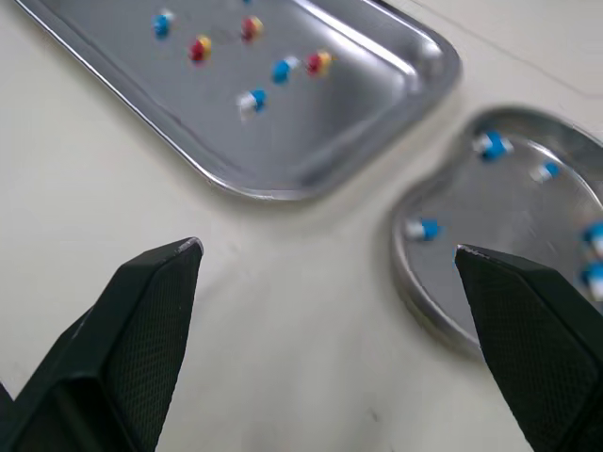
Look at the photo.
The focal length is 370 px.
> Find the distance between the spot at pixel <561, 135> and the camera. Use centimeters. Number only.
23.1
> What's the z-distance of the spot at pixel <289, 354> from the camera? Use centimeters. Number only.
15.7
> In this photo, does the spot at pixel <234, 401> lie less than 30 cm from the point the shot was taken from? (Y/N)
Y.
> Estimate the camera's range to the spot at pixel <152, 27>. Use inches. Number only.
10.4
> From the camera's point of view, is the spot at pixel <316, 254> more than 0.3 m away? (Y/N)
N.
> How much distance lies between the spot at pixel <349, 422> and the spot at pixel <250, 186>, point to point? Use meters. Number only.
0.109
